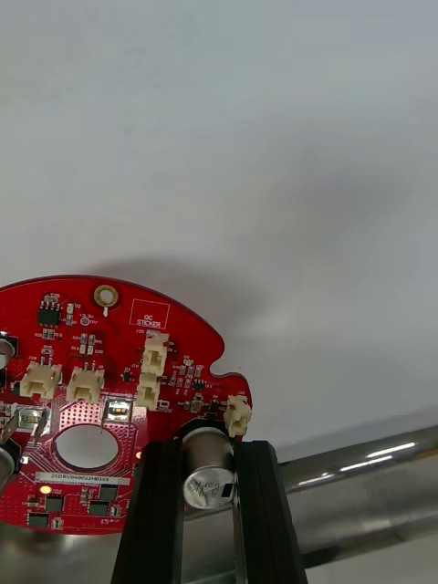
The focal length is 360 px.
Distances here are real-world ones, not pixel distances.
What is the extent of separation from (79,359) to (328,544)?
0.399 feet

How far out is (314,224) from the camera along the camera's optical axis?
129 millimetres

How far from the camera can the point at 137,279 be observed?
4.95 inches

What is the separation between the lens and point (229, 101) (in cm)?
11.2

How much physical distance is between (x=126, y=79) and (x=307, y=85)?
57 millimetres

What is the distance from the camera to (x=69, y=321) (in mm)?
99

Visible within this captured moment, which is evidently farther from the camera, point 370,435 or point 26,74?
point 370,435

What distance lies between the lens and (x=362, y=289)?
13.9cm

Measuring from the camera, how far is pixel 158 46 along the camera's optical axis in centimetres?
10.5

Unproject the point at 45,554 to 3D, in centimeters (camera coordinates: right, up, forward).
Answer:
(-6.8, -11.1, 14.5)

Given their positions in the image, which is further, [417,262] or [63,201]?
[417,262]

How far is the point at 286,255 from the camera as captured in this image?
13.1 cm

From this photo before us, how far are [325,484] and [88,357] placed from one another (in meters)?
0.120

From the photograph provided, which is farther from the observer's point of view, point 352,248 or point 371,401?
point 371,401

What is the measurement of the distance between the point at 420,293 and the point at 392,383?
0.042 meters

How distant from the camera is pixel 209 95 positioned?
111 mm

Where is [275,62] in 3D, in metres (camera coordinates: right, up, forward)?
(0.020, 0.069, 0.111)

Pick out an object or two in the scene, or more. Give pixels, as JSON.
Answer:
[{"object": "silver can", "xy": [208, 474]}]
